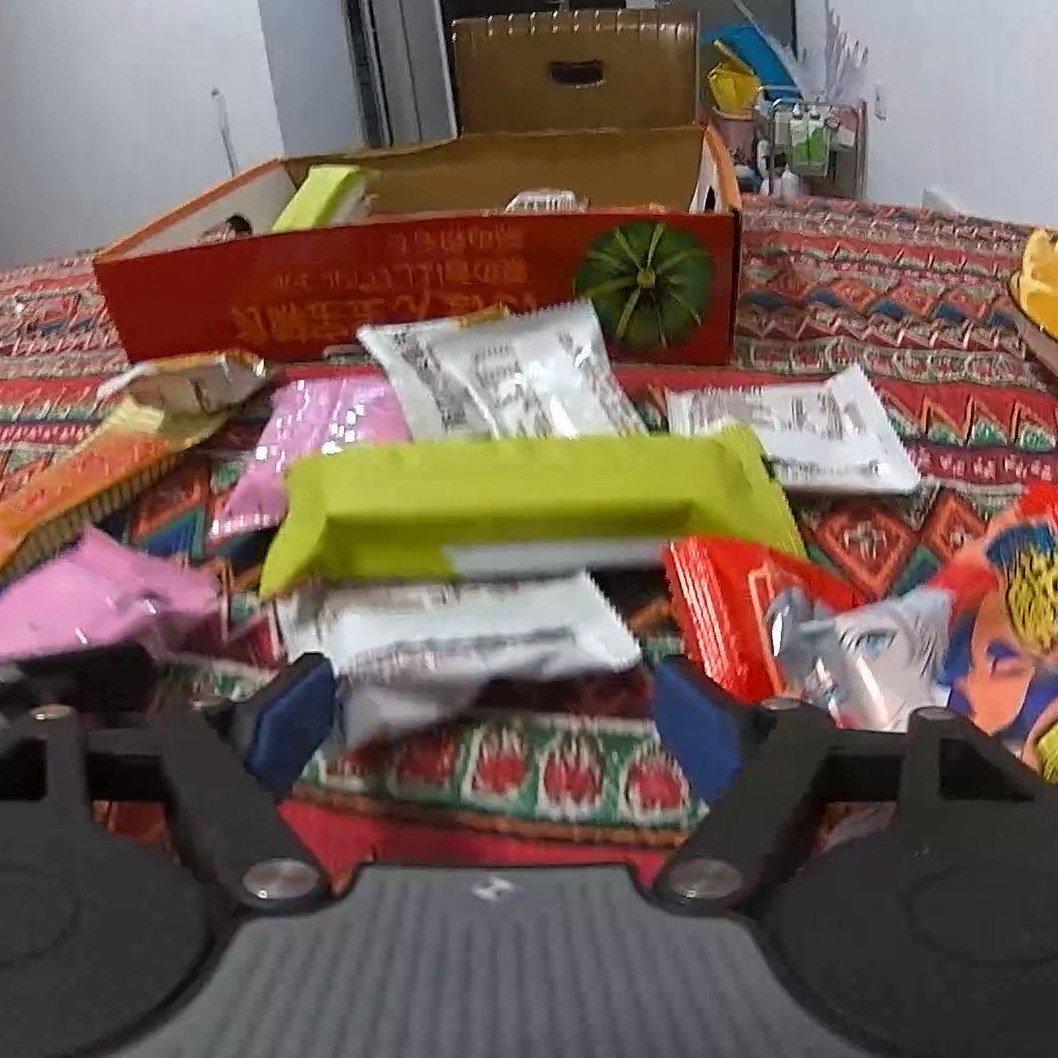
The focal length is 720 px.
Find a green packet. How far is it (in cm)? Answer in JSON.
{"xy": [533, 507], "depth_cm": 18.3}
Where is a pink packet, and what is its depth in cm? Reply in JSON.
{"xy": [77, 591], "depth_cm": 18.2}
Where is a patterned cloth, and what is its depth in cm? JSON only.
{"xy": [978, 264], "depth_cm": 38.5}
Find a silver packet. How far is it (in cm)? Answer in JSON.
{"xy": [454, 631], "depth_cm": 16.9}
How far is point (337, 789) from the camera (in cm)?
15.7
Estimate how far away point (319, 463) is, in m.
0.195
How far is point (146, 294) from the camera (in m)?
0.333
